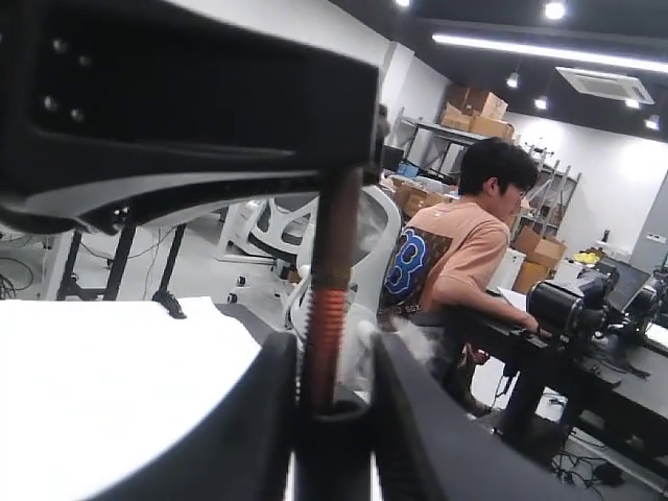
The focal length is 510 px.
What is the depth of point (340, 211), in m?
0.105
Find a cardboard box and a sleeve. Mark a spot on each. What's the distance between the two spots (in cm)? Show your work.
Cardboard box: pixel (546, 251), depth ≈ 658.6 cm
Sleeve: pixel (472, 265), depth ≈ 154.9 cm
Difference across the image ≈ 230.1 cm
Depth difference = 658.6 - 154.9 = 503.7 cm
Straight-line distance = √(difference across the image² + depth difference²) = √(230.1² + 503.7²) = 553.8 cm
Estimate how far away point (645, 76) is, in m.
5.775
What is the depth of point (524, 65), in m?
6.992
